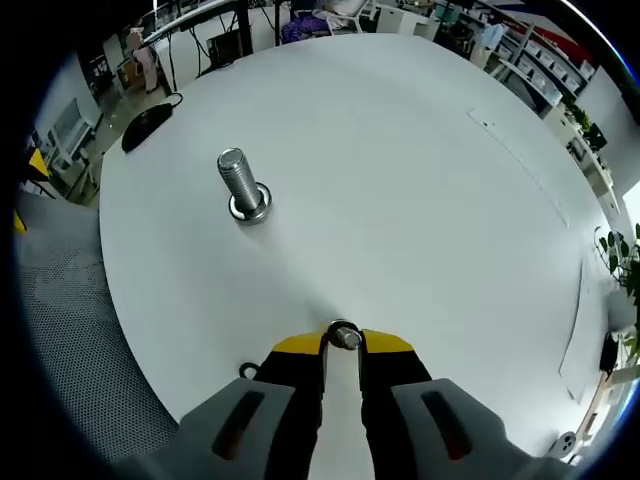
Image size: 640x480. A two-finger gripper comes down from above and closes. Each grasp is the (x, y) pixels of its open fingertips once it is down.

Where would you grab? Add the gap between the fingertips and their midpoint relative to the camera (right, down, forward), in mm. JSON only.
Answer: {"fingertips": [[222, 201], [264, 172]], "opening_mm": 37, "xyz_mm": [-64, -37, 135]}

